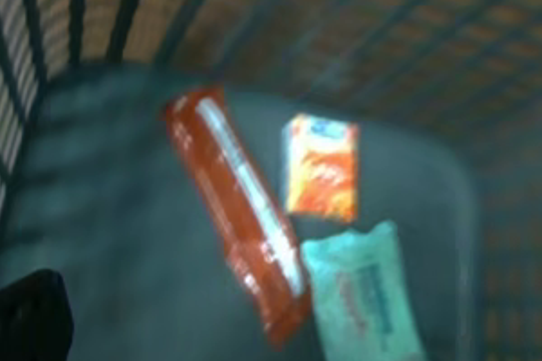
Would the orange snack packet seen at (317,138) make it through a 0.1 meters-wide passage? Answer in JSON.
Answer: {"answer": true}
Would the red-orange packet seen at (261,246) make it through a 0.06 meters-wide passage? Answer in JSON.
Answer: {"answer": true}
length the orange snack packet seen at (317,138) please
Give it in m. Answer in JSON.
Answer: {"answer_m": 0.077}
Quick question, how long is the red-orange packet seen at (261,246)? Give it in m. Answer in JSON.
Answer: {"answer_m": 0.181}
